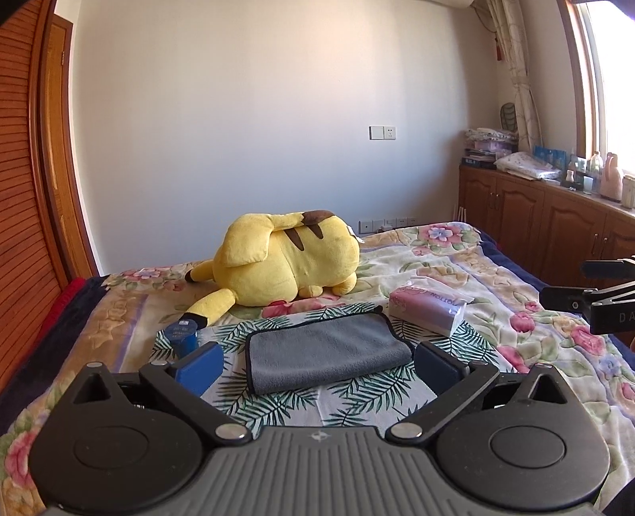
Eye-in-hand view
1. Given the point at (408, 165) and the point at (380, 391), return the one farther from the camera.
The point at (408, 165).
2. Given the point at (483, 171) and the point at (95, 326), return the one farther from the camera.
The point at (483, 171).
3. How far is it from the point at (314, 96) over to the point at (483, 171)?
Approx. 107 cm.
